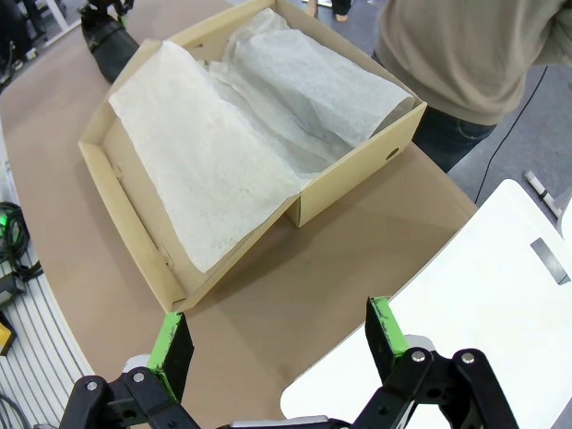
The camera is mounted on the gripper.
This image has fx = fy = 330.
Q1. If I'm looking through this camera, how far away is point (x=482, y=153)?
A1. Roughly 1539 mm

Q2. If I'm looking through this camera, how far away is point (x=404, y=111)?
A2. Roughly 410 mm

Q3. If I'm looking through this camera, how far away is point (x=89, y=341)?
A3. Roughly 392 mm

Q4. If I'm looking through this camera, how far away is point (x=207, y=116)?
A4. Roughly 397 mm

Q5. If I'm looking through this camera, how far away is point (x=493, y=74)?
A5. Roughly 471 mm

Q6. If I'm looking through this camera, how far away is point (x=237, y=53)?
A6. Roughly 490 mm

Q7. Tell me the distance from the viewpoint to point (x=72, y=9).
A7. Roughly 2196 mm

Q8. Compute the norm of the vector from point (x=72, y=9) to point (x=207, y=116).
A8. Roughly 3138 mm

